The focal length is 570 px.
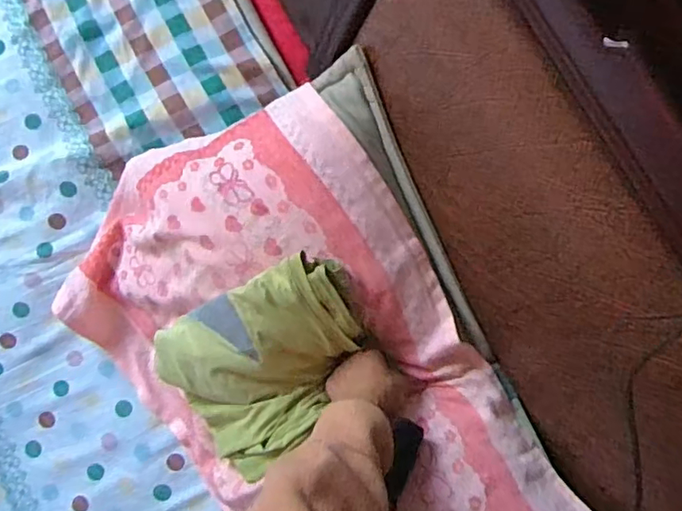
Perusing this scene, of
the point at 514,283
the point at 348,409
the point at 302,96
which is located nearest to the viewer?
the point at 348,409

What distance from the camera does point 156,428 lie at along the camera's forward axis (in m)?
0.762

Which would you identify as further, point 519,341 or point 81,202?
point 81,202

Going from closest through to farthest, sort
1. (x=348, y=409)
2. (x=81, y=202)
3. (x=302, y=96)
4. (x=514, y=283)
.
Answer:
(x=348, y=409) < (x=514, y=283) < (x=302, y=96) < (x=81, y=202)

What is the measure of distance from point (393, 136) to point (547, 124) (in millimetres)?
191

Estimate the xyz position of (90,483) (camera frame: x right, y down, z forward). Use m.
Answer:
(-0.338, 0.309, 0.774)

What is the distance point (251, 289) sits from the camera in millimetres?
589

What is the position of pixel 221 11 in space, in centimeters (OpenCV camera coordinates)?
(-16.3, -33.6, 78.2)

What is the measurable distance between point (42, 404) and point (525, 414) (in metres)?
0.636

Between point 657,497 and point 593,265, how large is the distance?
0.226 m

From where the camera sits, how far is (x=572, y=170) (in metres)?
0.448

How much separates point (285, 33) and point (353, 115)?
26.7 cm

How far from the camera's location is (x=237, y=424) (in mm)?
635

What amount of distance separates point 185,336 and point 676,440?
1.604 ft

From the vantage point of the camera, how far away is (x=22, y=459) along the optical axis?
79.1 centimetres

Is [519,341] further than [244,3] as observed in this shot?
No

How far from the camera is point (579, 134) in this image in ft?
1.434

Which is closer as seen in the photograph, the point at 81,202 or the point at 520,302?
the point at 520,302

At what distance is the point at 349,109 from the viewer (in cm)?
60.9

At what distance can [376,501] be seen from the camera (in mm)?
456

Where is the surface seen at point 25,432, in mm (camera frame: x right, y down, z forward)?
(-436, 244, 791)

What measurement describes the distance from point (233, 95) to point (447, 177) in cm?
35.3

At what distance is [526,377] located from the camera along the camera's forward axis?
60.7 cm
